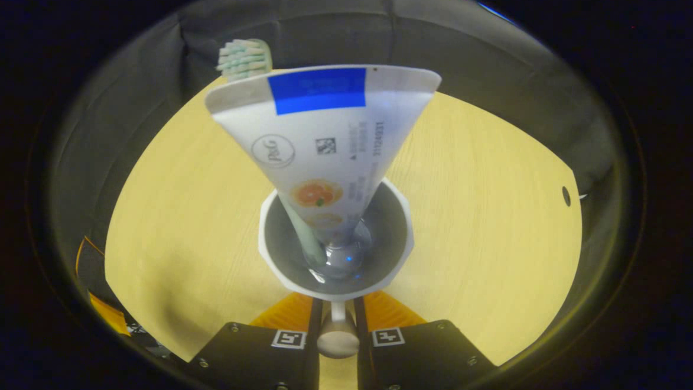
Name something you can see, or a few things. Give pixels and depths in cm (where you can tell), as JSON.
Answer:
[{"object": "toothpaste", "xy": [324, 142], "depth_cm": 4.2}, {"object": "cup", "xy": [335, 242]}, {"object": "toothbrush", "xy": [245, 58]}]

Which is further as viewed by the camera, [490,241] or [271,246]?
[490,241]

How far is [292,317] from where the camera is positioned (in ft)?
0.269

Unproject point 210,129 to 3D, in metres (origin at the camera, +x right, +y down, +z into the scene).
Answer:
(-0.245, -0.140, 0.261)

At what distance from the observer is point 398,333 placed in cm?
6.1

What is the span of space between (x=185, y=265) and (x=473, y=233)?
0.365m

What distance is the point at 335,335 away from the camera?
6.5 centimetres

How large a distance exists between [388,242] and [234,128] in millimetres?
103

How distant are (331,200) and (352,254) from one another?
97mm

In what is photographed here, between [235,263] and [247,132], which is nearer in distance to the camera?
[247,132]

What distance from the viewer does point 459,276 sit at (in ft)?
0.540

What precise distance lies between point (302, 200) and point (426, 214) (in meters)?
0.172

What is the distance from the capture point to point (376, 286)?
2.99 inches

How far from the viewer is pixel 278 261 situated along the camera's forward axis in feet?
0.274

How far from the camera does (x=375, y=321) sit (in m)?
0.078

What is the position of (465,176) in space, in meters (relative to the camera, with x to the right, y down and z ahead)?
(0.160, -0.028, 0.218)

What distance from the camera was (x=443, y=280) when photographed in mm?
164

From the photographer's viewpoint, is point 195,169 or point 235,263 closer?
point 235,263
